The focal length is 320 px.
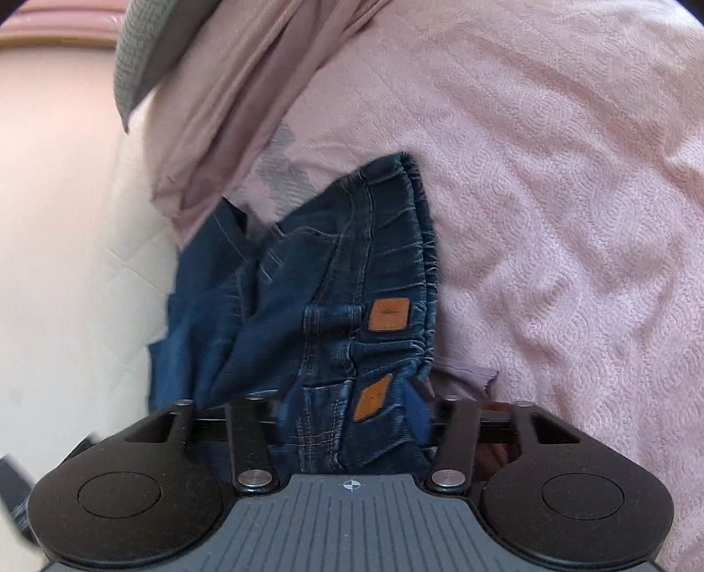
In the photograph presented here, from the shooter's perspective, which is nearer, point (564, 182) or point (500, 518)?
point (500, 518)

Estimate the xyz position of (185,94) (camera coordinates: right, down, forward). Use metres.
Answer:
(-0.240, -0.302, 0.358)

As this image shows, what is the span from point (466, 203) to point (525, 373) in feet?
0.410

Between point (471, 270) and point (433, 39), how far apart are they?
224 mm

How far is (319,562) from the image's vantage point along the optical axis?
3.9 cm

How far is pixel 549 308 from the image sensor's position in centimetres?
17.3

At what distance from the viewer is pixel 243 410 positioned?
8.6cm

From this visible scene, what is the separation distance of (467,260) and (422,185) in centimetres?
7.3

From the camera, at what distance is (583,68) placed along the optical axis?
0.448 ft

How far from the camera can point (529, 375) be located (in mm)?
176

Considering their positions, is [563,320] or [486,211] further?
[486,211]

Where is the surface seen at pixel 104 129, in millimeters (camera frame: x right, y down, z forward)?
(-722, -508, 653)

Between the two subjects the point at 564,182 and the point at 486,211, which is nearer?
the point at 564,182

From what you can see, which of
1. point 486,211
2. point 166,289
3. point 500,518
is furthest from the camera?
point 166,289

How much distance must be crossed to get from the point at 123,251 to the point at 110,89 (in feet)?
2.859

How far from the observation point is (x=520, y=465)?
0.058 m

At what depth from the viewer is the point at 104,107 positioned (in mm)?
716

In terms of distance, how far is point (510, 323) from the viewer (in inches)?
7.52

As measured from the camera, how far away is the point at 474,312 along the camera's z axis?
211 millimetres

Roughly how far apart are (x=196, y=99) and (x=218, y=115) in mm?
45

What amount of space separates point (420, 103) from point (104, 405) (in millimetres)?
655

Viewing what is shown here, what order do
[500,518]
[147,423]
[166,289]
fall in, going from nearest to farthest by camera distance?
[500,518]
[147,423]
[166,289]

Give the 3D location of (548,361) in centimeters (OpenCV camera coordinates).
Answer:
(11.7, 3.5, 16.8)
